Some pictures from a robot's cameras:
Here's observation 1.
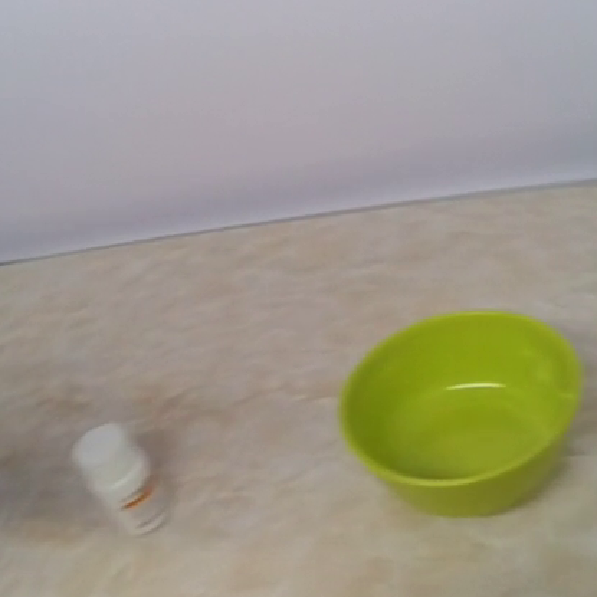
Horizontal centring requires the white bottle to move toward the right.
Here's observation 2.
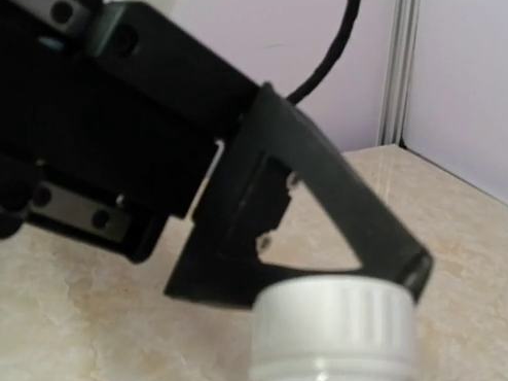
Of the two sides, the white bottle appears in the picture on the right.
